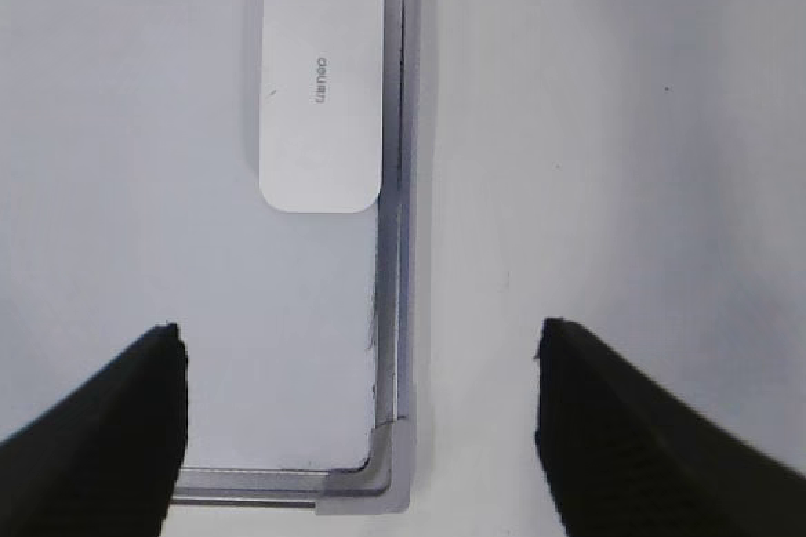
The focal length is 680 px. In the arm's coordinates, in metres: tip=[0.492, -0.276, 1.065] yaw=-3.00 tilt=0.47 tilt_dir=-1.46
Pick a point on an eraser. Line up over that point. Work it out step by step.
Eraser: pixel (320, 83)
Spot straight below the gripper: (345, 290)
Error right in the picture: about -0.013 m
Error up in the picture: about 0.108 m
Picture right, in the arm's axes = (cos(yaw), sin(yaw)) = (cos(-3.00), sin(-3.00)) = (-0.990, -0.141)
Picture up, in the arm's axes = (-sin(yaw), cos(yaw)) = (0.141, -0.990)
Move = error right * picture right + error up * picture up = -0.013 * (-0.990, -0.141) + 0.108 * (0.141, -0.990) = (0.028, -0.105) m
Target = tip + move = (0.492, -0.276) + (0.028, -0.105) = (0.520, -0.381) m
Distance to move = sqrt(0.028^2 + (-0.105)^2) = 0.109 m
Lined up before the move (within 0.02 m)? 0.109 >= 0.02, so no
